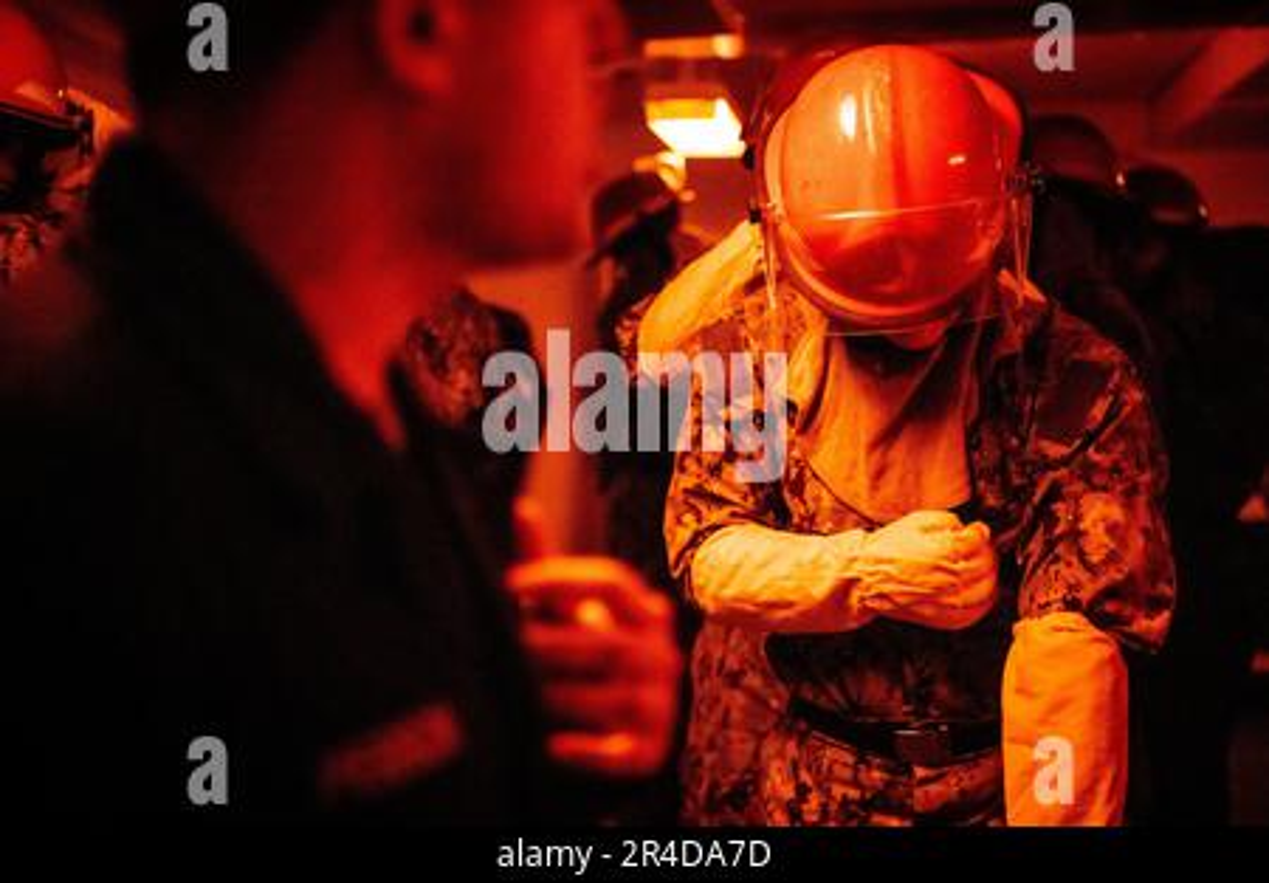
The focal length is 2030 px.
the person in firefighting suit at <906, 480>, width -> About 49.9 cm across.
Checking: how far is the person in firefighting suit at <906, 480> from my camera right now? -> Estimated at 208.6 cm.
